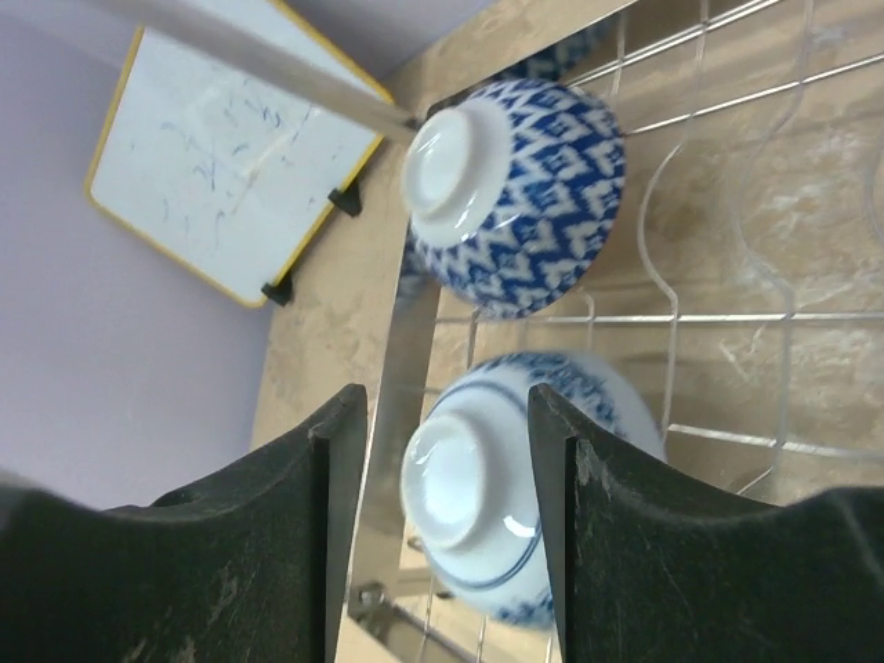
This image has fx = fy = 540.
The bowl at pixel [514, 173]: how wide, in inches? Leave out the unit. 3.8
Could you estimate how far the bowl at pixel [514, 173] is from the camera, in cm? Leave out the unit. 21.9
